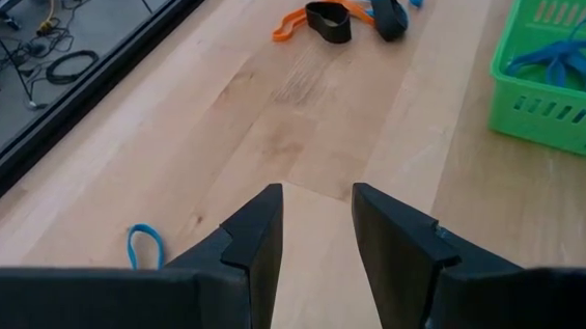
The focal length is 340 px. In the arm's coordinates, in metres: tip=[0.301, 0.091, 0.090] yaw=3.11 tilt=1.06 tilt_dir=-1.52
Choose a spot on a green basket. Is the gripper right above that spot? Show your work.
Green basket: at (552, 115)
Going straight down, the gripper lands at: (332, 294)
Gap right in the image ≈ 0.133 m
Gap up in the image ≈ 0.077 m
Image right, in the arm's axes = (cos(yaw), sin(yaw)) = (cos(3.11), sin(3.11)) = (-1.000, 0.032)
Image up, in the arm's axes = (-sin(yaw), cos(yaw)) = (-0.032, -1.000)
Move = gap right × image right + gap up × image up = 0.133 × (-1.000, 0.032) + 0.077 × (-0.032, -1.000) = (-0.135, -0.073) m
Target = tip + move = (0.301, 0.091) + (-0.135, -0.073) = (0.166, 0.018) m
Distance to move = √((-0.135)² + (-0.073)²) = 0.153 m
Lined up (within 0.02 m)? 0.153 ≥ 0.02, so no
